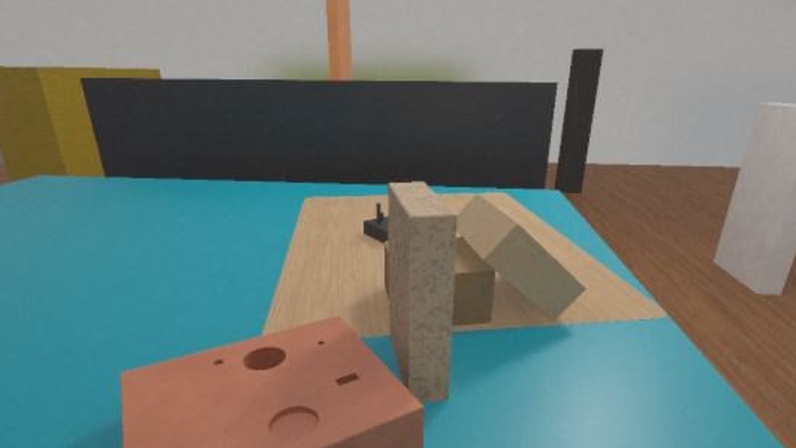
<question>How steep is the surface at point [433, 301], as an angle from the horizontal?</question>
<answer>Around 90°</answer>
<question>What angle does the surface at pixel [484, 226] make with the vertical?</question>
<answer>Around 42°</answer>
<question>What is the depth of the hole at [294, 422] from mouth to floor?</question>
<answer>Around 0.005 metres</answer>
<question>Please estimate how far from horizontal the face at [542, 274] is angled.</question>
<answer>Around 90°</answer>
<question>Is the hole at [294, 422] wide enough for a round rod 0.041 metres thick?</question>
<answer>No</answer>
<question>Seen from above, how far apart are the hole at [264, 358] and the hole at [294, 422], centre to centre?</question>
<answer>Around 0.071 metres</answer>
